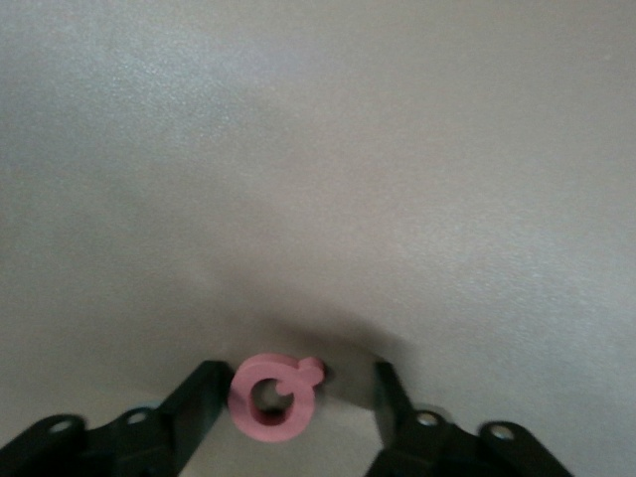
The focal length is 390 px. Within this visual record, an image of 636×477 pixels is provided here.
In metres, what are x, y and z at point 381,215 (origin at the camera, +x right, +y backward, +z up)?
(0.022, -0.141, 0.010)

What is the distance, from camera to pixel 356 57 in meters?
0.135

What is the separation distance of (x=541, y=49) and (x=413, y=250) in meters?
0.084

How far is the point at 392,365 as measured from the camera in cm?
14.8

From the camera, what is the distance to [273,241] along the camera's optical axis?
14.2 centimetres

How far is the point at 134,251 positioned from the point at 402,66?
11.9cm

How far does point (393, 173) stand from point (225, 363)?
0.313 feet

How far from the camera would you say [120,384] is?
0.486ft

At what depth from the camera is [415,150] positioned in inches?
5.46

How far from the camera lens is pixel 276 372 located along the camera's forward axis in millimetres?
141

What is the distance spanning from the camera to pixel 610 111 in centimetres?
13.7

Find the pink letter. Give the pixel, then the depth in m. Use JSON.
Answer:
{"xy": [273, 398], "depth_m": 0.149}

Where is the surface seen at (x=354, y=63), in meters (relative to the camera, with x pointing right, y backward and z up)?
(0.012, -0.135, 0.063)

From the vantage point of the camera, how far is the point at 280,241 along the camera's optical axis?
0.466ft

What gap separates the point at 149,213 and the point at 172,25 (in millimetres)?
67
